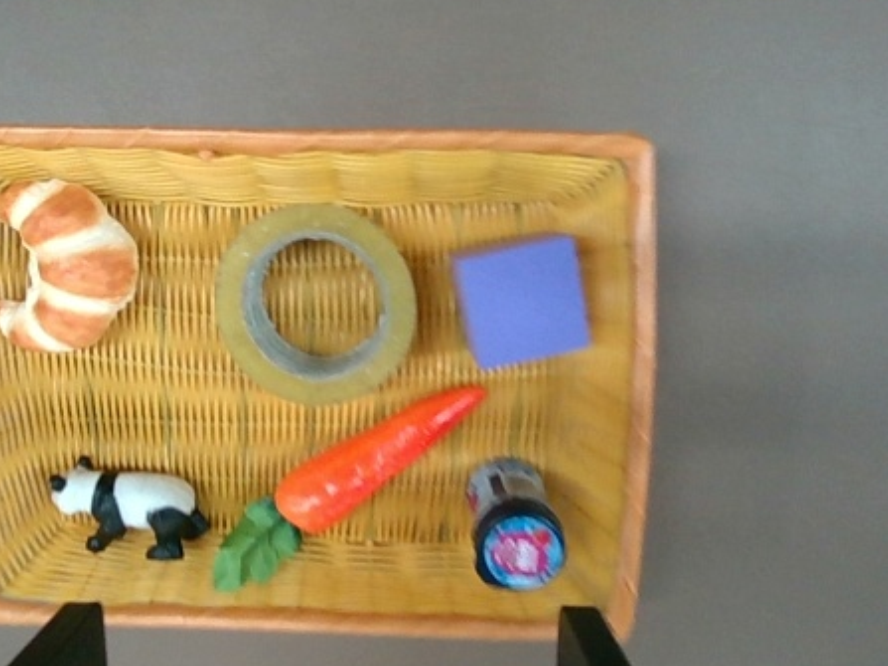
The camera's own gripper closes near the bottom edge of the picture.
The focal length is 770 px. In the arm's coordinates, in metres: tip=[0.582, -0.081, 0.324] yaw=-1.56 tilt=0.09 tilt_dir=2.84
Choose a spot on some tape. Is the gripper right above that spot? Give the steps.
Tape: pixel (291, 372)
Where the gripper would land: (374, 389)
Error right in the picture ≈ -0.047 m
Error up in the picture ≈ 0.011 m
Picture right, in the arm's axes = (cos(yaw), sin(yaw)) = (cos(-1.56), sin(-1.56)) = (0.011, -1.000)
Picture up, in the arm's axes = (-sin(yaw), cos(yaw)) = (1.000, 0.011)
Move = error right · picture right + error up · picture up = -0.047 · (0.011, -1.000) + 0.011 · (1.000, 0.011) = (0.010, 0.047) m
New position = tip + move = (0.582, -0.081) + (0.010, 0.047) = (0.592, -0.034) m
Length of the move = √(0.010² + 0.047²) = 0.048 m
Lined up (within 0.02 m)? 0.048 ≥ 0.02, so no
